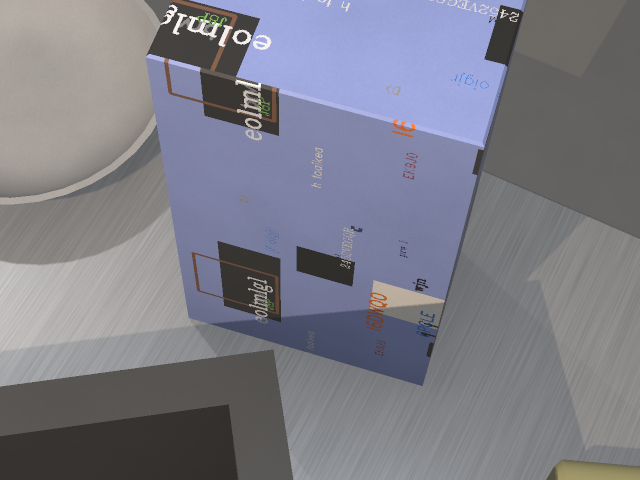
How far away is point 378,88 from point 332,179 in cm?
3.8

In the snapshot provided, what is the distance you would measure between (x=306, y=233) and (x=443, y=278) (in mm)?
44

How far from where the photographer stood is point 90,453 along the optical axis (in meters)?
0.282

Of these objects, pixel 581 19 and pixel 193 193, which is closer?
pixel 193 193

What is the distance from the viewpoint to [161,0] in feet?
4.827

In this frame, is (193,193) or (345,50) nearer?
(345,50)

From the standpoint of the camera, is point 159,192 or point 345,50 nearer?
point 345,50

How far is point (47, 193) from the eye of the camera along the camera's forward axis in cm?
46.3

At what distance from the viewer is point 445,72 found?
1.054 ft

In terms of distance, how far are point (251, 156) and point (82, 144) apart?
0.544ft

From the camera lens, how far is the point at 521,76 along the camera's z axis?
143.1 cm

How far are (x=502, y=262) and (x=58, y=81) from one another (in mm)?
196

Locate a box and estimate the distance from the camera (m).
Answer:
(328, 164), 0.341 m

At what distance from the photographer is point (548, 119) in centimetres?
140.3

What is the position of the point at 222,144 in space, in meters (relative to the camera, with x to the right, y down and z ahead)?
(-0.028, -0.027, 0.348)

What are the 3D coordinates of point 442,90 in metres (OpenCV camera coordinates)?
(0.032, -0.039, 0.319)

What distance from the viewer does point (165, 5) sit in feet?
4.816

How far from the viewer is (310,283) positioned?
408mm
